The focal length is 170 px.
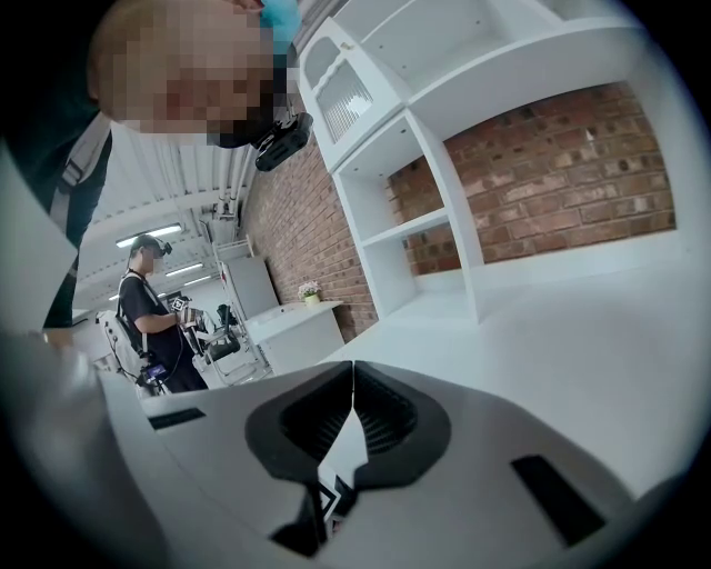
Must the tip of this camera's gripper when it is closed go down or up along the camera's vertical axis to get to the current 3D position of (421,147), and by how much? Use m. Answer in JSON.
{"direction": "up", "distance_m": 0.320}

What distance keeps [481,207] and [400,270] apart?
0.34m

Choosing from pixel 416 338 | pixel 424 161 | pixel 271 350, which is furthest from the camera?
pixel 271 350

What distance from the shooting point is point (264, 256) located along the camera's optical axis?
217.9 centimetres

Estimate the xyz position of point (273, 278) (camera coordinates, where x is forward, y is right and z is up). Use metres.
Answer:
(2.166, -1.168, 0.033)

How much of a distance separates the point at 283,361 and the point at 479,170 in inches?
46.66

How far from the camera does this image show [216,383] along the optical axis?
1909mm

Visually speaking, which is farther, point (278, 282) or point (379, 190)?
point (278, 282)

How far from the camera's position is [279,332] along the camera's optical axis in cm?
81.8

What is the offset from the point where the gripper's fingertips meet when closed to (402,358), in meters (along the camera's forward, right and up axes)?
(0.193, 0.091, -0.096)

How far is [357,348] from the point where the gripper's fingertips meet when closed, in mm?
305

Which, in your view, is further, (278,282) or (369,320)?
(278,282)

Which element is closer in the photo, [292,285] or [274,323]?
[274,323]

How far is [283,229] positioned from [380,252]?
1294 mm

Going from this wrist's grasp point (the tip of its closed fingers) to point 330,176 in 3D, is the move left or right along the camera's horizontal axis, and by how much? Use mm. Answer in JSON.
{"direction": "left", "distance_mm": 154}

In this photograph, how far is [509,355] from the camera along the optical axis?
0.645 feet

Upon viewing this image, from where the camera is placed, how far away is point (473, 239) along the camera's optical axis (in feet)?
1.24

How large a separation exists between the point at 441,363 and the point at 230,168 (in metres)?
2.89

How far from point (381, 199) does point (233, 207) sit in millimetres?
2688

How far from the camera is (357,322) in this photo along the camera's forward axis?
110.3cm

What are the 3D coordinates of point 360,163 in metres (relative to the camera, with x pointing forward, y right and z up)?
(0.422, 0.005, 0.333)

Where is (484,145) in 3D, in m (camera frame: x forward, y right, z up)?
(0.356, 0.387, 0.417)

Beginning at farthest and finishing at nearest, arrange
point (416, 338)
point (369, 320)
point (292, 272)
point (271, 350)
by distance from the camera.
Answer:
point (292, 272), point (369, 320), point (271, 350), point (416, 338)

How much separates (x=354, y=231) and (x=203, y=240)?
4.44 m

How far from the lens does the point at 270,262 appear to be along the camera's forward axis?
81.42 inches

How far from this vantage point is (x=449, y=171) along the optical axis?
1.100ft

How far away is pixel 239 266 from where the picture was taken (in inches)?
72.89
